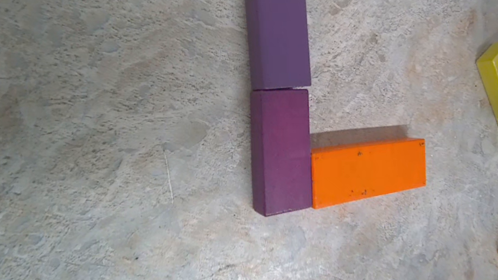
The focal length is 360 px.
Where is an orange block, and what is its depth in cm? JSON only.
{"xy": [364, 170], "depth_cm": 20.6}
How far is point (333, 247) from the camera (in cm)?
21.2
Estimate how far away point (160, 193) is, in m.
0.166
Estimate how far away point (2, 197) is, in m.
0.138
